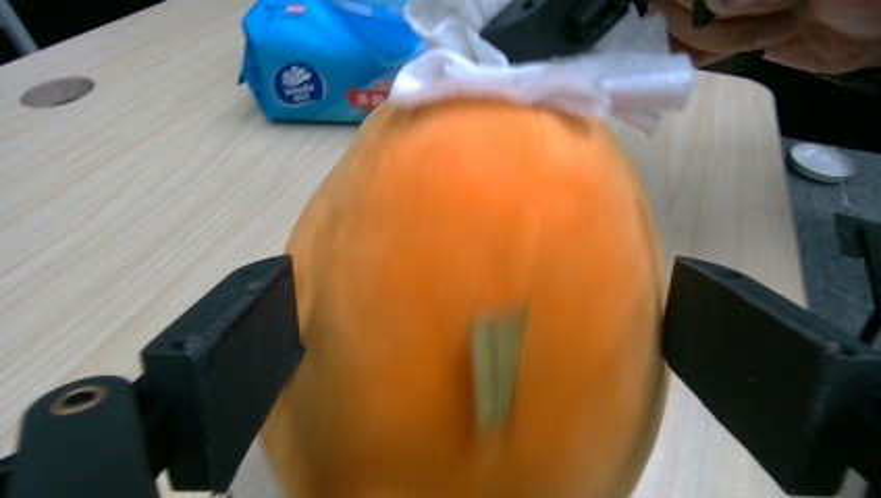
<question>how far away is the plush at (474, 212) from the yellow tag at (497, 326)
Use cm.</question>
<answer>2.2</answer>
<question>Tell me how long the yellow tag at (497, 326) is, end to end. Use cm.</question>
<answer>2.1</answer>
